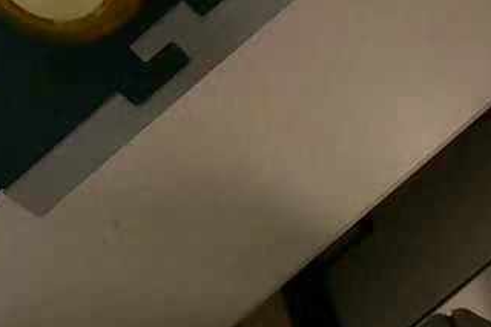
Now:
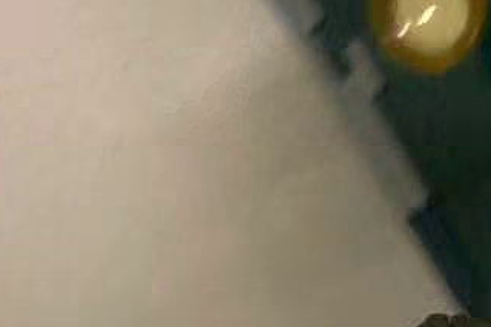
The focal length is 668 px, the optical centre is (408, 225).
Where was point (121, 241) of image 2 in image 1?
out of view
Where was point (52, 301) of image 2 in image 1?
out of view
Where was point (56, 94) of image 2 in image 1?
out of view
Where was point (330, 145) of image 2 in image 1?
out of view
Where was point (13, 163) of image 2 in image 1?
out of view
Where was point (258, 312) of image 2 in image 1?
out of view
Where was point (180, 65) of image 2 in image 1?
out of view
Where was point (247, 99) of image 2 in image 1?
out of view
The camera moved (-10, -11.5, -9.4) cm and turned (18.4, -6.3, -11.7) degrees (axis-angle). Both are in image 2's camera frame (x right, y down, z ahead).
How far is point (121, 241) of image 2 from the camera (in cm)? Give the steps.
Match in image 1: out of view, so can't triangulate
Depth by eye: about 28.0 cm
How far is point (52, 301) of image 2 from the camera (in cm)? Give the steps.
Match in image 1: out of view, so can't triangulate
Depth by eye: about 28.4 cm
